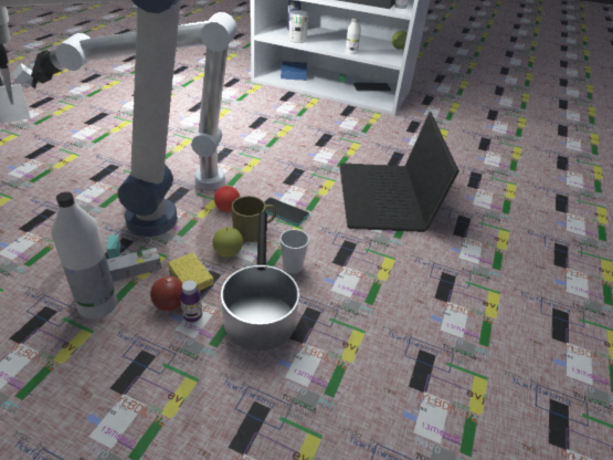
Operator: Quick one: depth of the spot at pixel (276, 284)? Measure in feet. A rough figure will do.
Robot: 4 ft
Operator: Quick one: depth of the mug at (249, 222)? Measure in feet. A rough figure will do.
Robot: 4 ft
Operator: Quick one: depth of the spot at pixel (16, 348)? Measure in feet. A rough figure will do.
Robot: 3 ft
Operator: Quick one: depth of the laptop at (401, 186)? Measure in feet. A rough figure will do.
Robot: 5 ft
